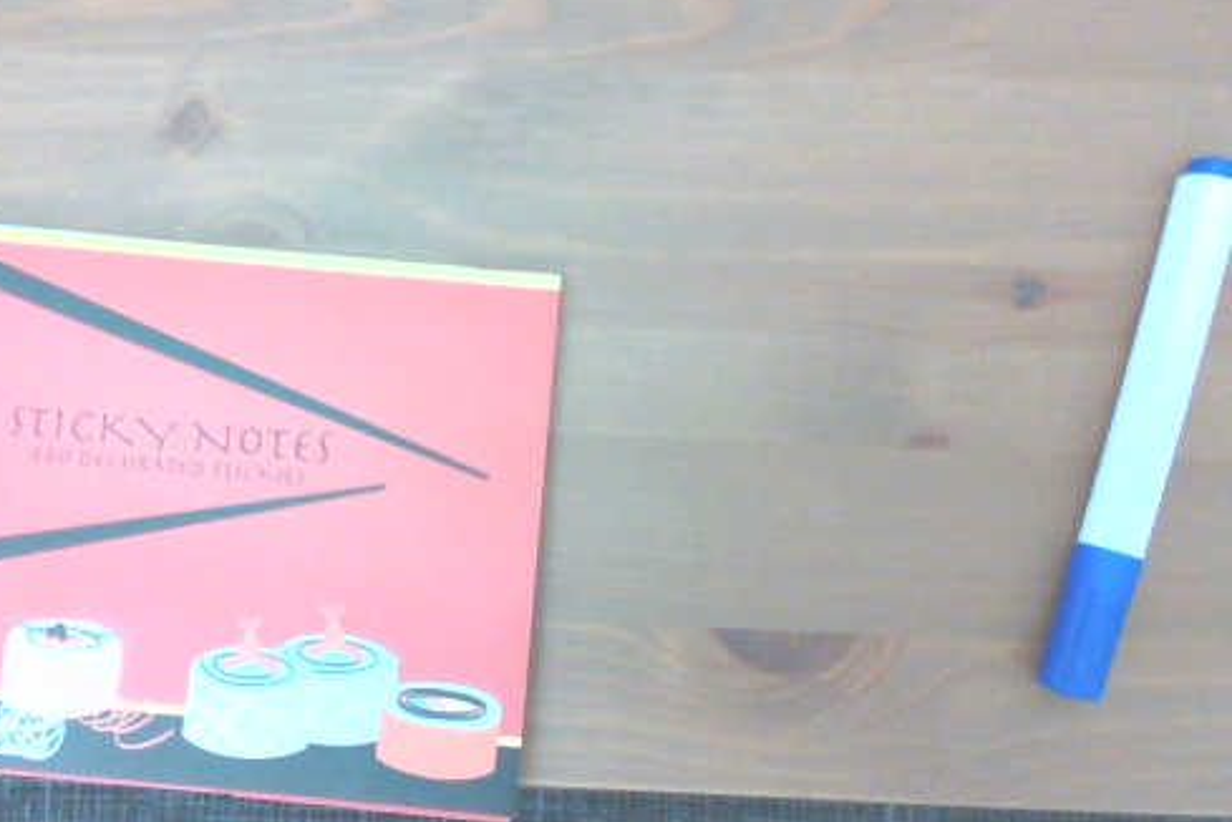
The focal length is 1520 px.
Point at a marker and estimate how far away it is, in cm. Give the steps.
Location: (1172, 331)
Endpoints: (1070, 693), (1220, 157)
Span in pixels = sqrt((1220 - 1070)**2 + (693 - 157)**2) = 557 px
True span ~ 12.6 cm
Depth = focal length * true span / span in pixels = 1520 * 12.6 / 557 = 34.4 cm
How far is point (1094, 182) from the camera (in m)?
0.364
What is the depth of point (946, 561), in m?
0.362
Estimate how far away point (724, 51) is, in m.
0.368
